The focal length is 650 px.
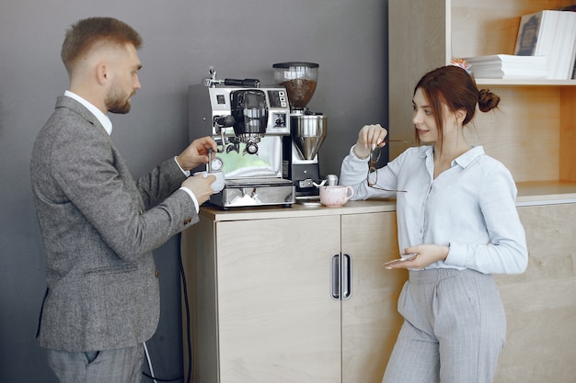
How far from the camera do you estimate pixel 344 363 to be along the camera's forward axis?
7.35ft

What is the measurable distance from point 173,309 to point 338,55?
1.27 metres

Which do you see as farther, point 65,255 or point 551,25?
point 551,25

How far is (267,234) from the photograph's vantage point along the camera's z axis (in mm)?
2092

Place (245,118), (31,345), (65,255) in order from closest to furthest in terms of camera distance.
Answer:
1. (65,255)
2. (245,118)
3. (31,345)

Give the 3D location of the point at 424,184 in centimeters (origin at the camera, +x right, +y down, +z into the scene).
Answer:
(44, -2, 210)

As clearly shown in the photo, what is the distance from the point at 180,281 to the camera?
261cm

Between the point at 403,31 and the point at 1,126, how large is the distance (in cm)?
160

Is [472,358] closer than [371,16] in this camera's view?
Yes

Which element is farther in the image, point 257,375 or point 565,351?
point 565,351

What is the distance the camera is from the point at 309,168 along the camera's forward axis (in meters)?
2.46

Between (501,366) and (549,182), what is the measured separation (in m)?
0.96

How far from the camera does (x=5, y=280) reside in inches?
93.1

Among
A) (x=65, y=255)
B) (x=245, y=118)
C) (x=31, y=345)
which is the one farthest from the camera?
(x=31, y=345)

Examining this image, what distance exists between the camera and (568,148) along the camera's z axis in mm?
3027

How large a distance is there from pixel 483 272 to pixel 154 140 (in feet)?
4.36

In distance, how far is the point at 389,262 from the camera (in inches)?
83.5

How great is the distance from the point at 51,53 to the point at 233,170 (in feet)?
2.67

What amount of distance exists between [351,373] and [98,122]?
3.98ft

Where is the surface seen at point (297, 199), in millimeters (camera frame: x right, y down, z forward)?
(36, 31, 2436)

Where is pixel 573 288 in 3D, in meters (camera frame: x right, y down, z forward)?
(1.11, 0.38, 2.52)

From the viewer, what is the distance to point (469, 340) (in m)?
1.91

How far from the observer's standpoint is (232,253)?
2.05 meters
